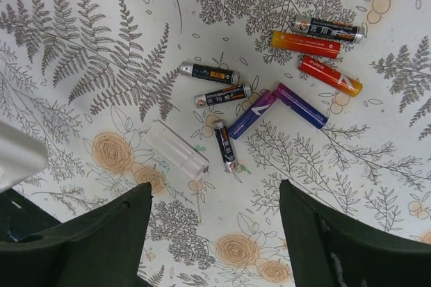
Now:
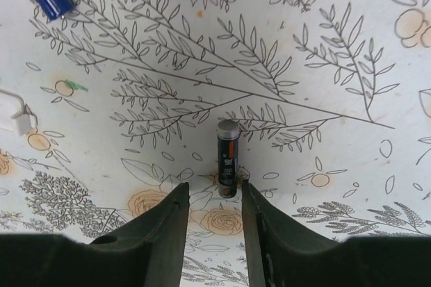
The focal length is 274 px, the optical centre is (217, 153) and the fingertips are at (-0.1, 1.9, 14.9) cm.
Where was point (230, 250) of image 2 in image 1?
out of view
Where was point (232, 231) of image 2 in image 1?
[275, 279]
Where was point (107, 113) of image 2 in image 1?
[251, 187]
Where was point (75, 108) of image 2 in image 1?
[235, 178]
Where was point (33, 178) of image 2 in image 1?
[169, 203]
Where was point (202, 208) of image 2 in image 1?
[266, 258]
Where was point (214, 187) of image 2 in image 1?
[282, 248]
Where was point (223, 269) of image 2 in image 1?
out of view
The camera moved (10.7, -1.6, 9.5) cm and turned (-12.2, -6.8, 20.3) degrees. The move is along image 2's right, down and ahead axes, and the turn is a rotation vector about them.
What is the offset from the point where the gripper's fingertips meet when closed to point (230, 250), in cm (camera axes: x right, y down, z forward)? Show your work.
Same point in image 1: out of view, so can't triangulate
Depth by eye ≈ 19.1 cm
Right of the camera = (x - centre x) × depth / focal length = (230 - 217) × 19.1 / 274 = 0.9 cm
Down from the camera = (y - centre y) × depth / focal length = (250 - 153) × 19.1 / 274 = 6.8 cm
Offset = (right, down, depth) - fingertips = (0.9, 6.8, 19.1) - (-0.1, 1.9, 14.9) = (1.0, 4.9, 4.2) cm
Between the fingers? no
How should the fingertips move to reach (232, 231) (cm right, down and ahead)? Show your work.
Same point in image 1: (275, 279)
Lens distortion: small
With the camera's turn undone = (275, 279) rotated by (12.2, 6.8, -20.3) degrees = (334, 186)
Parallax in x = 334 - 232 = 102 px
Pixels from centre = 334 - 217 = 117 px
Depth = (focal length × move right - pixels from centre × move ahead) / parallax = (274 × 10.7 - 117 × 9.5) / 102 = (2931.8 - 1111.5) / 102 = 1820.3 / 102 = 17.8 cm
Right of the camera = (x - centre x) × depth / focal length = (232 - 217) × 17.8 / 274 = 1.0 cm
Down from the camera = (y - centre y) × depth / focal length = (231 - 153) × 17.8 / 274 = 5.1 cm
Offset = (right, down, depth) - fingertips = (1.0, 5.1, 17.8) - (-0.1, 1.9, 14.9) = (1.1, 3.2, 2.9) cm
Between the fingers? no
